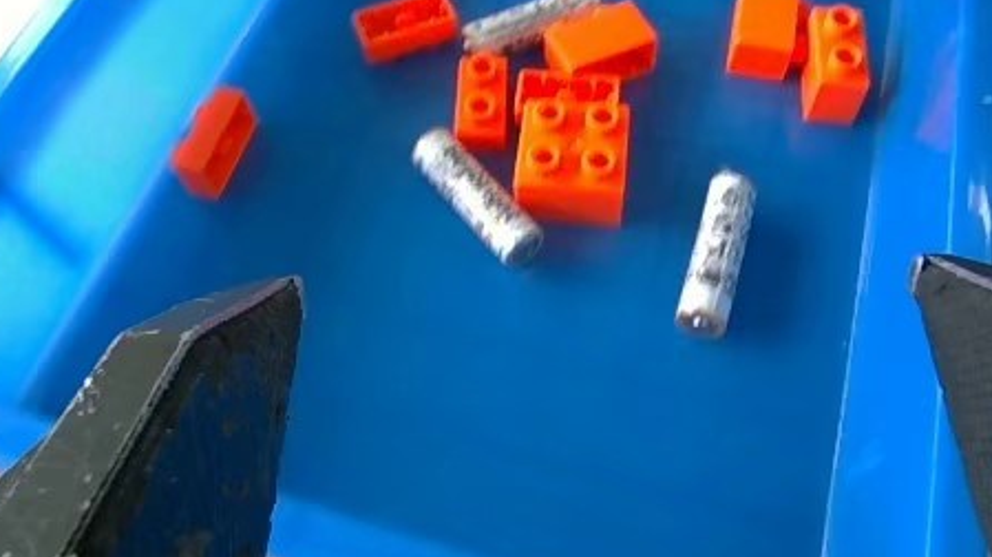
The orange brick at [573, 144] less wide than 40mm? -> Yes
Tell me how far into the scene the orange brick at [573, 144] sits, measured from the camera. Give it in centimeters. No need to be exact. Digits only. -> 24
